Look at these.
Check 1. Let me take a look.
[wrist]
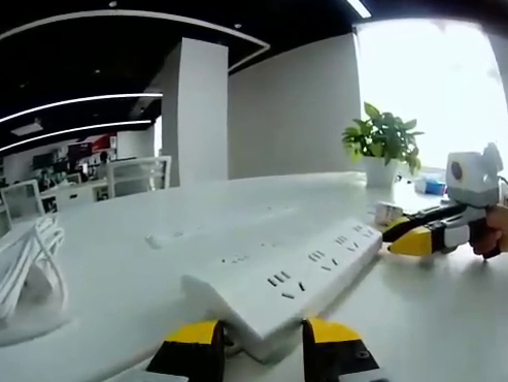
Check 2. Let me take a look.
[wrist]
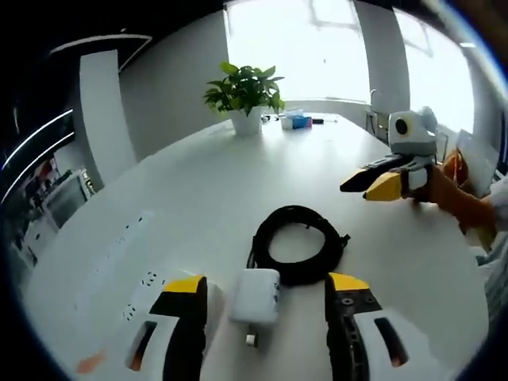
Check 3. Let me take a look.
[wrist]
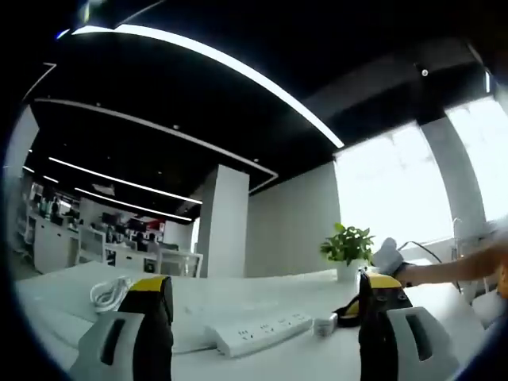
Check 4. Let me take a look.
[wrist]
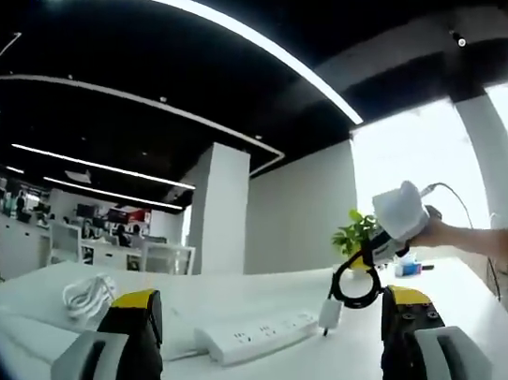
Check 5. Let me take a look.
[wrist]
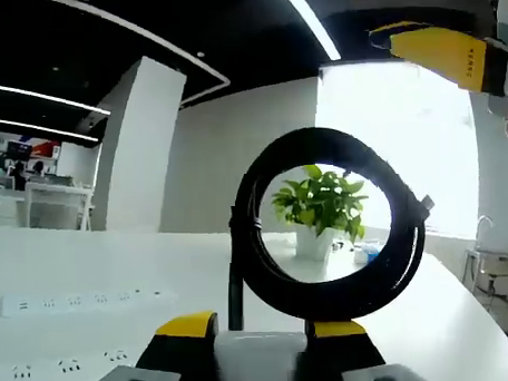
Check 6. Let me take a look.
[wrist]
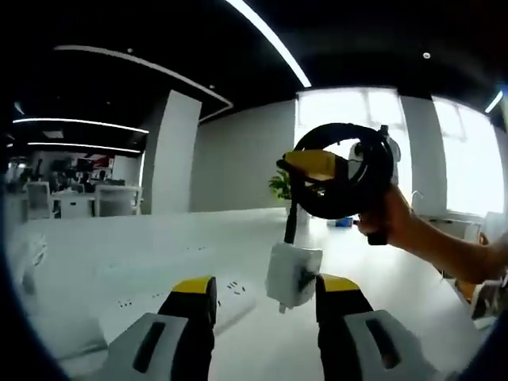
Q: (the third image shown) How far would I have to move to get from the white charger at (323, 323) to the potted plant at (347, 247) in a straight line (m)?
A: Approximately 0.70 metres.
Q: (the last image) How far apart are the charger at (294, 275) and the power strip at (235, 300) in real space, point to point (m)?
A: Roughly 0.11 metres.
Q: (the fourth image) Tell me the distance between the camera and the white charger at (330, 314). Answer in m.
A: The camera is 0.26 metres from the white charger at (330, 314).
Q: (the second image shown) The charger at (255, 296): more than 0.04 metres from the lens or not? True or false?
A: True
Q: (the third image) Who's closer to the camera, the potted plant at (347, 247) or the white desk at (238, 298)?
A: I'd say the white desk.
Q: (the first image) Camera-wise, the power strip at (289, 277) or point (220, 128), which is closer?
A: The closer one is the power strip at (289, 277).
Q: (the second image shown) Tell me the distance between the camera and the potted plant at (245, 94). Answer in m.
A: Estimated at 0.58 metres.
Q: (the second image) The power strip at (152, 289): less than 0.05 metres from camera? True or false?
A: False
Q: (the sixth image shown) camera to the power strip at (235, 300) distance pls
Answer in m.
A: Estimated at 0.18 metres.
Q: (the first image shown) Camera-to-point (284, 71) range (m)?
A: Looks like 2.66 metres.
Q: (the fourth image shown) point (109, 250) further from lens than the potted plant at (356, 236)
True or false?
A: True
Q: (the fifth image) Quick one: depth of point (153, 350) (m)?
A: 0.06 metres.
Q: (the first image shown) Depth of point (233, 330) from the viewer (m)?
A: About 0.10 metres.
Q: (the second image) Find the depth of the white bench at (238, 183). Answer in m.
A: The depth is 0.34 metres.
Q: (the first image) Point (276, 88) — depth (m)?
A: The depth is 2.80 metres.
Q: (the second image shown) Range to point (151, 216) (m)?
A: Looks like 0.27 metres.
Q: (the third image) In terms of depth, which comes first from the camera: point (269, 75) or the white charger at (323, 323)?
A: The white charger at (323, 323) is the nearer one.
